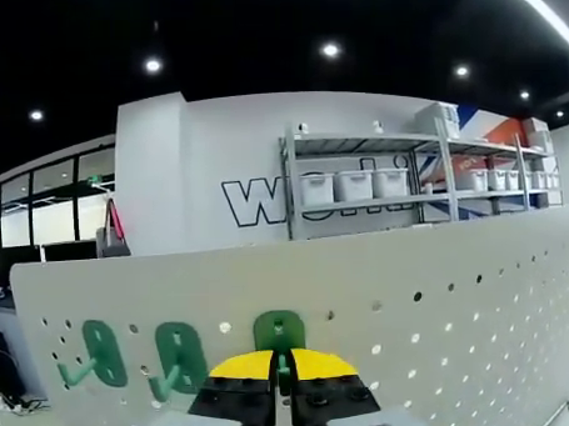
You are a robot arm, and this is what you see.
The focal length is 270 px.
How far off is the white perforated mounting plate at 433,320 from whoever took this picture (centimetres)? 12.7 cm
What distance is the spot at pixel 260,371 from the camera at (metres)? 0.084 m
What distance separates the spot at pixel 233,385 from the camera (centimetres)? 7.3 cm
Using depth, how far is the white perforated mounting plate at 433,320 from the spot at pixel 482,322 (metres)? 0.050 m
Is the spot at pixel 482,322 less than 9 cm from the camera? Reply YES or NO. NO
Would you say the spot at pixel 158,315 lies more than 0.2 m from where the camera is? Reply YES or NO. NO
